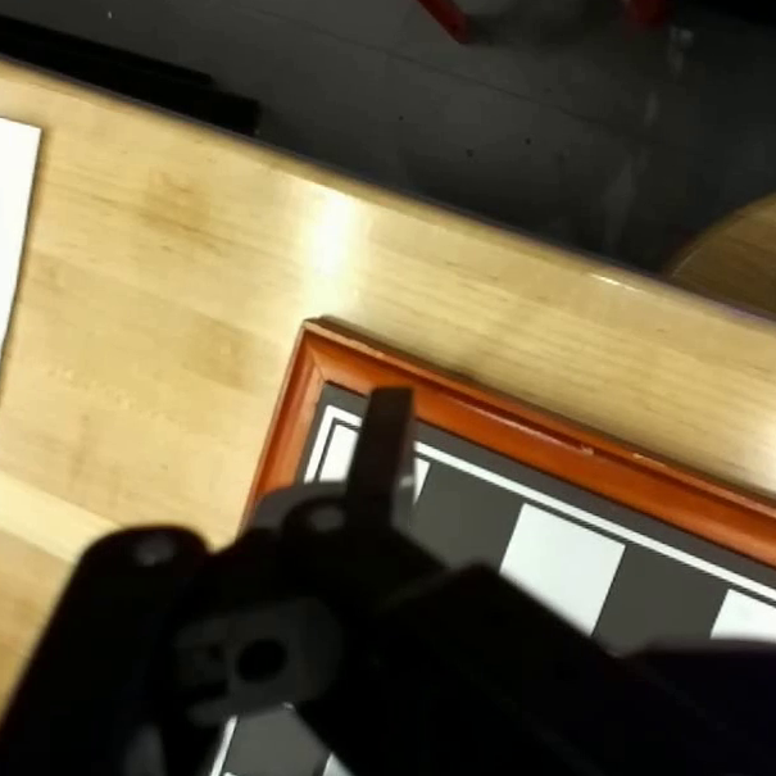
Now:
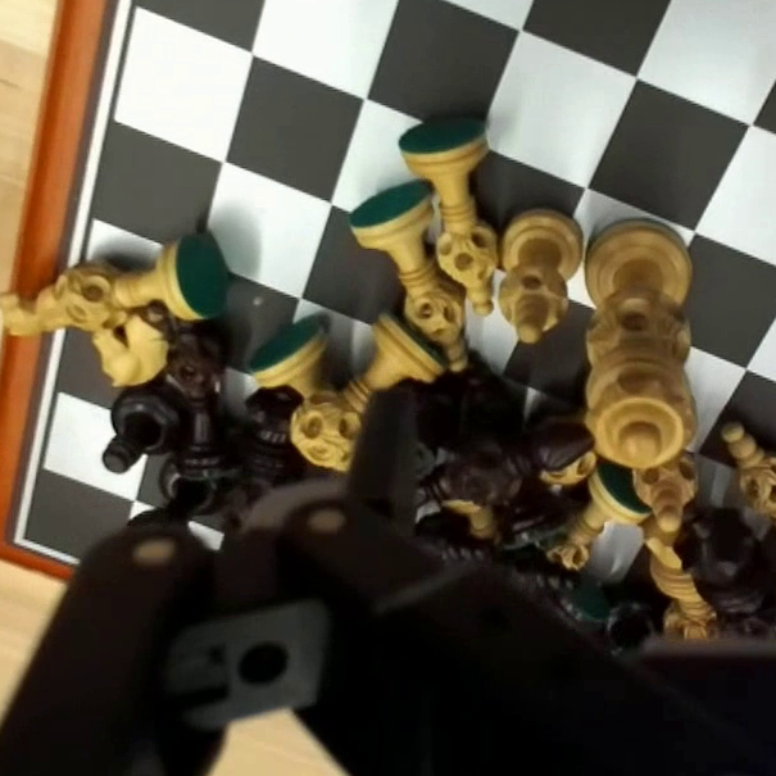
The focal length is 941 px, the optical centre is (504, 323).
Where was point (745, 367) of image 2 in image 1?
out of view
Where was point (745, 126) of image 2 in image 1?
out of view
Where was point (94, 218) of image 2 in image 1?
[233, 772]
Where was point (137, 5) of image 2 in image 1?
hidden
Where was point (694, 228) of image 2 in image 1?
out of view
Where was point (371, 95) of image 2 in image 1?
hidden
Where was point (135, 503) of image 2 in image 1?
out of view
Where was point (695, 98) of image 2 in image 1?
hidden
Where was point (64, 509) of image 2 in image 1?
out of view
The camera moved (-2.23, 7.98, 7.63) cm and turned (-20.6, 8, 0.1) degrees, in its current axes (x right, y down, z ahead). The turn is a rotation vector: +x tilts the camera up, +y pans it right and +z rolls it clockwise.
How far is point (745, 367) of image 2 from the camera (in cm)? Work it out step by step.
Same point in image 1: out of view, so can't triangulate
Depth: about 33.6 cm
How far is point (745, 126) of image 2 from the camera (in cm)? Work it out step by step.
Same point in image 1: out of view, so can't triangulate
Depth: about 30.1 cm
